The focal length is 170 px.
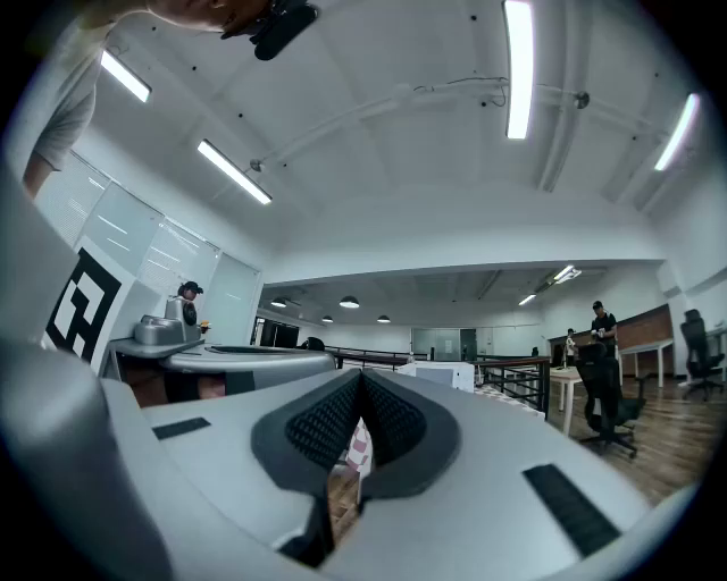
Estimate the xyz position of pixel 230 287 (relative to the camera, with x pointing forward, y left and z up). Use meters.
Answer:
(2.747, 2.538, 0.017)

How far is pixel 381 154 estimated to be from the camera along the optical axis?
2273 mm

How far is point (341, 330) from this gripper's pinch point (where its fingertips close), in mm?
6836

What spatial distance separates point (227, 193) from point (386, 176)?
304.5 centimetres

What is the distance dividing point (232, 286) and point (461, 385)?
3729mm

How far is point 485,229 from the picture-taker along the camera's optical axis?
2.035 meters

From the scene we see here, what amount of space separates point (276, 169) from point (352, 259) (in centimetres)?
212.4

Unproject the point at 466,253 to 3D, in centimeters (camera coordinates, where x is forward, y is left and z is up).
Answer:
(204.5, -134.0, 46.2)

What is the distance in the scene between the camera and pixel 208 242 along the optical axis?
2321 mm

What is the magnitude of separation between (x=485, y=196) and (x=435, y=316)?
467.9 centimetres

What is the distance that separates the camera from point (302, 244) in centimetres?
339.4

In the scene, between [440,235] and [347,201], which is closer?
[440,235]

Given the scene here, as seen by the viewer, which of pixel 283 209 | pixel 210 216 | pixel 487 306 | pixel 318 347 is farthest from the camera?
pixel 487 306

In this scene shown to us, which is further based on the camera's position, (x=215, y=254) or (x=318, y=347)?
(x=215, y=254)

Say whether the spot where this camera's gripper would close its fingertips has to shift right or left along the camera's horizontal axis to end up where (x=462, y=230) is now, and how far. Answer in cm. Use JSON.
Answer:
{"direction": "right", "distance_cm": 139.7}

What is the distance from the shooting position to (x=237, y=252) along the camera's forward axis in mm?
2886

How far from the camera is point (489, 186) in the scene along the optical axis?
218.6 centimetres

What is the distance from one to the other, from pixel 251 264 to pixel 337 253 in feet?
6.071

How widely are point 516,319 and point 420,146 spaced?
6177mm

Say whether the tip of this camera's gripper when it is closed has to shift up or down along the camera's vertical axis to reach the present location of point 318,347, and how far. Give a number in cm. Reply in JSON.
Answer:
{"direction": "down", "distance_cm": 59.2}

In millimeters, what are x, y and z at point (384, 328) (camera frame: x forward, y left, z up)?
(6568, -776, -1567)

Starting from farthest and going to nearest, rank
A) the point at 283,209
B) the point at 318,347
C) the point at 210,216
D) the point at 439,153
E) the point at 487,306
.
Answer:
the point at 487,306
the point at 283,209
the point at 210,216
the point at 439,153
the point at 318,347

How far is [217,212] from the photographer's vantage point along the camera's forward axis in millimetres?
2486

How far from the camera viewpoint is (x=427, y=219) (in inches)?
96.40

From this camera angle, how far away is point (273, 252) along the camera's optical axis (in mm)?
3605

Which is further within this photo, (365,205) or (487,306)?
(487,306)

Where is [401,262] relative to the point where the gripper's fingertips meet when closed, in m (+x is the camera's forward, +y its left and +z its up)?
(2.261, -0.527, 0.419)
